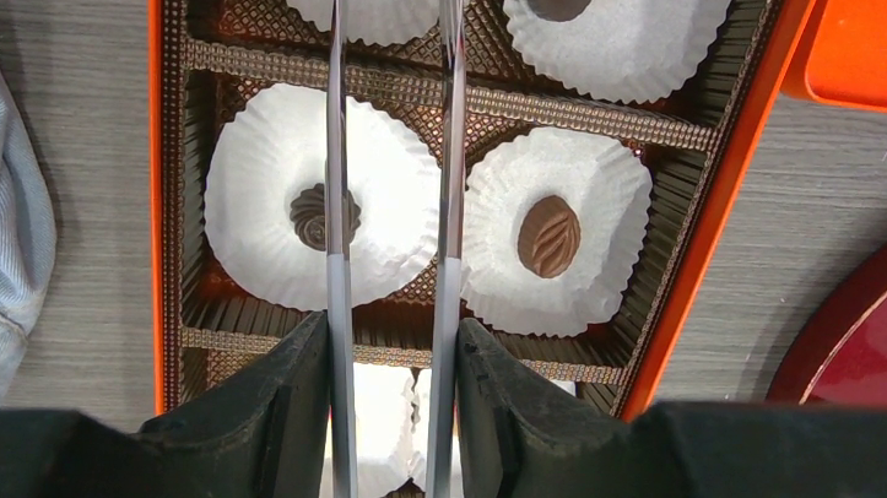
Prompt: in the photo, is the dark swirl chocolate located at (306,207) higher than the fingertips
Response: yes

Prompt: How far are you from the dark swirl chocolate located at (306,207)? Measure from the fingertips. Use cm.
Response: 8.6 cm

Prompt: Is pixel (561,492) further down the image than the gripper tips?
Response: yes

